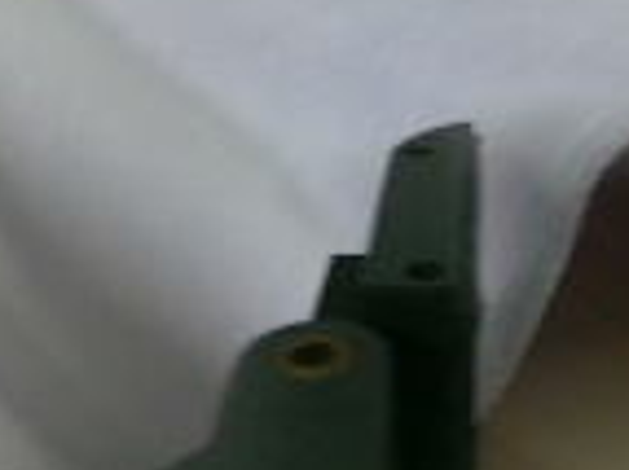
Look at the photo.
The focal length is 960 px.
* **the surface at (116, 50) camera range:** 207 millimetres
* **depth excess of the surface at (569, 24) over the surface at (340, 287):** 118 millimetres
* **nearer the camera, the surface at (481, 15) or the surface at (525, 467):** the surface at (525, 467)
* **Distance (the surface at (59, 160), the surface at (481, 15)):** 90 millimetres
